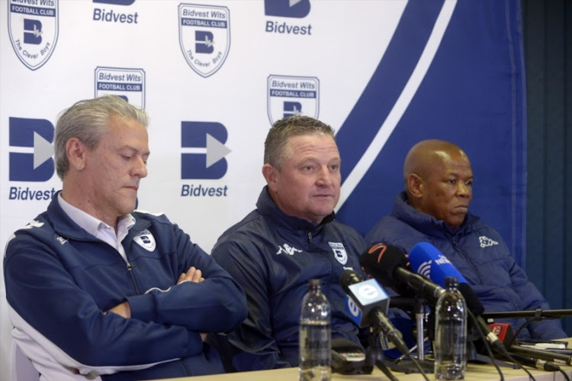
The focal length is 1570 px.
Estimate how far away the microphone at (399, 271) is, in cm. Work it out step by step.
Edge pixels: (365, 249), (437, 301)
Physical size parallel to the image plane: about 25.9 cm
Size in the image = sqrt((437 - 365)^2 + (301 - 249)^2) = 89 px
Distance = focal length * physical size / size in the image = 1570 * 25.9 / 89 = 456.9 cm
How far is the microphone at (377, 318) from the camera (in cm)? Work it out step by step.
Edge pixels: (345, 270), (408, 356)
Physical size parallel to the image plane: about 27.9 cm
Size in the image = sqrt((408 - 345)^2 + (356 - 270)^2) = 107 px
Distance = focal length * physical size / size in the image = 1570 * 27.9 / 107 = 409.4 cm
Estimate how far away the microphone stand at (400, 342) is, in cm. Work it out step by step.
Edge pixels: (375, 322), (429, 380)
Physical size parallel to the image plane: about 24.0 cm
Size in the image = sqrt((429 - 375)^2 + (380 - 322)^2) = 79 px
Distance = focal length * physical size / size in the image = 1570 * 24.0 / 79 = 477.0 cm
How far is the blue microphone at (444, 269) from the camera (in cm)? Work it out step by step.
Edge pixels: (408, 254), (503, 345)
Physical size parallel to the image plane: about 40.0 cm
Size in the image = sqrt((503 - 408)^2 + (345 - 254)^2) = 132 px
Distance = focal length * physical size / size in the image = 1570 * 40.0 / 132 = 475.8 cm
